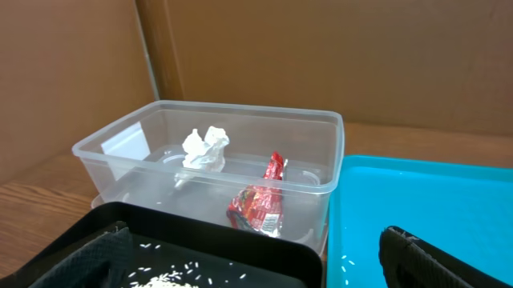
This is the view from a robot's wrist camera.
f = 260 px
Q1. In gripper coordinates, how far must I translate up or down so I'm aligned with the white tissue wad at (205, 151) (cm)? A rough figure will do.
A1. down by 10

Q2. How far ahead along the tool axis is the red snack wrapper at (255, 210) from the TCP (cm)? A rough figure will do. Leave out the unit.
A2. 15

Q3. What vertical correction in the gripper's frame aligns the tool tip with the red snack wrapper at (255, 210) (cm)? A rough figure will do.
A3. down by 11

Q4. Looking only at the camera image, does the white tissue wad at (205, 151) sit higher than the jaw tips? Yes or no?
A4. yes

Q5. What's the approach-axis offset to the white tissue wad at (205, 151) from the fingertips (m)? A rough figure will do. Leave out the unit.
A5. 0.25

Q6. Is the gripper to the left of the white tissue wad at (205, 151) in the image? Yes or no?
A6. no

